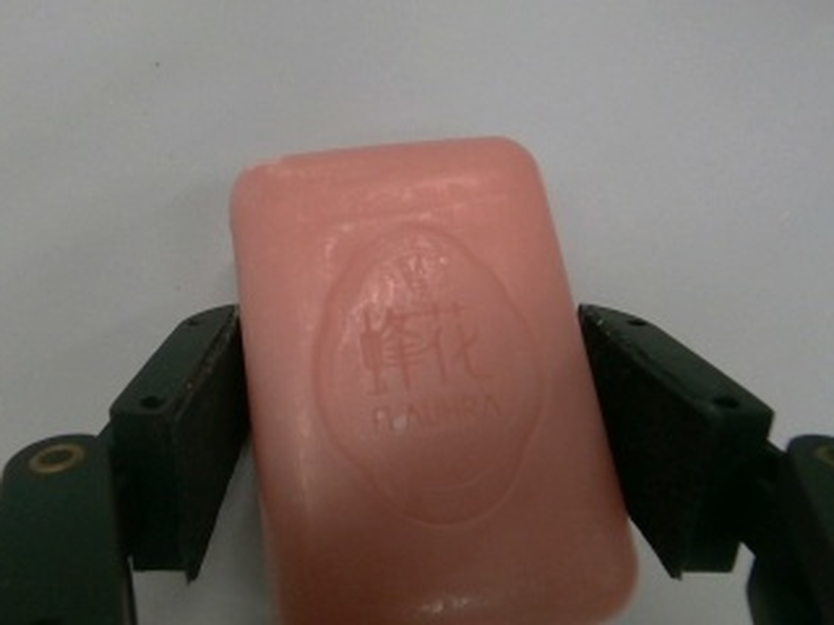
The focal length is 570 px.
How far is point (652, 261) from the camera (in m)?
0.119
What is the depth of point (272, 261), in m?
0.082
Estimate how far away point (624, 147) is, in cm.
12.6
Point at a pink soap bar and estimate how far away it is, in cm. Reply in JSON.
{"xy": [444, 509], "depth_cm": 7.5}
